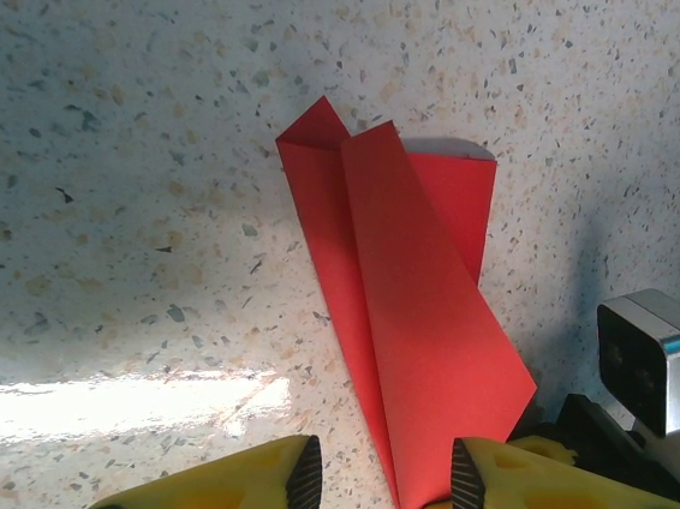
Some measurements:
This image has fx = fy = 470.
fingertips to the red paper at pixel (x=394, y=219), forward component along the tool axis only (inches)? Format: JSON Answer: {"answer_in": 2.1}
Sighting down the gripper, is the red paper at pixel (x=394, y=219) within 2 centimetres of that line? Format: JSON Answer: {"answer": false}
